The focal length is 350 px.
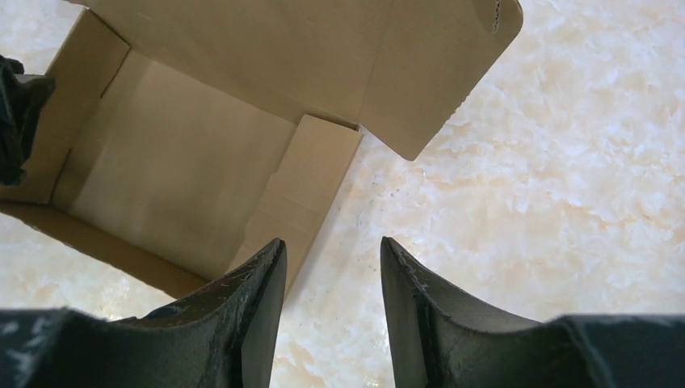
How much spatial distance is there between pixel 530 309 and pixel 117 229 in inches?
16.25

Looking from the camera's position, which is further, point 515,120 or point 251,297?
point 515,120

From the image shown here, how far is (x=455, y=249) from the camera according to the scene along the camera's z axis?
346mm

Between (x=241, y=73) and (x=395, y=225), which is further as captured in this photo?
(x=395, y=225)

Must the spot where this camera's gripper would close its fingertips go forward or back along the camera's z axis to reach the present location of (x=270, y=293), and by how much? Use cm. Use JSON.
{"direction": "back", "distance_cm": 4.0}

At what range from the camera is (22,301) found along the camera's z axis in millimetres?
329

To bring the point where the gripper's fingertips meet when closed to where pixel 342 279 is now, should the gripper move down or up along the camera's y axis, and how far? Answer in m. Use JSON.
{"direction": "down", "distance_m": 0.060}

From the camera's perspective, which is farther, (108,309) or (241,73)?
(108,309)

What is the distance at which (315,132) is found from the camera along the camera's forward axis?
30.2 cm

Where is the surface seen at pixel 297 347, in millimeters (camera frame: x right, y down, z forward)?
(-43, 144, 332)

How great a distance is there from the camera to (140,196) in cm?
34.2

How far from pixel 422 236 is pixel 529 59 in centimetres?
22.3

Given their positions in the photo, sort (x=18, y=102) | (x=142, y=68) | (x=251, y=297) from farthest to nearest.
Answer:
1. (x=142, y=68)
2. (x=18, y=102)
3. (x=251, y=297)

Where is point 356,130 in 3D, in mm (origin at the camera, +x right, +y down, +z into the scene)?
(12, -56, 298)

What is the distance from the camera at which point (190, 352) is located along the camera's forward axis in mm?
52

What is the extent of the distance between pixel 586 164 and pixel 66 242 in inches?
19.37

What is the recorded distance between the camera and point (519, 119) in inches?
14.26

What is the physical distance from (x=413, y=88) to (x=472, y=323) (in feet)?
0.540

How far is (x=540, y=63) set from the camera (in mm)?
370

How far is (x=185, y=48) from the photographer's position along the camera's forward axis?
0.975 ft

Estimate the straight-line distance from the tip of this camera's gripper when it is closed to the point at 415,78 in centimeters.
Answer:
10.7

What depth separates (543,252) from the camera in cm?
34.8

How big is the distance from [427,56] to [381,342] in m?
0.264

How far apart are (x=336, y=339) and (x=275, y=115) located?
0.748ft

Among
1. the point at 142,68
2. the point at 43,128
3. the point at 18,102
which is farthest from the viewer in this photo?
the point at 142,68

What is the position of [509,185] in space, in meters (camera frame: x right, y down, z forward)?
(0.170, -0.011, 0.354)

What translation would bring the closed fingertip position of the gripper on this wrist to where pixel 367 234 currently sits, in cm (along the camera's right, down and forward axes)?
(2.8, 1.7, 19.6)
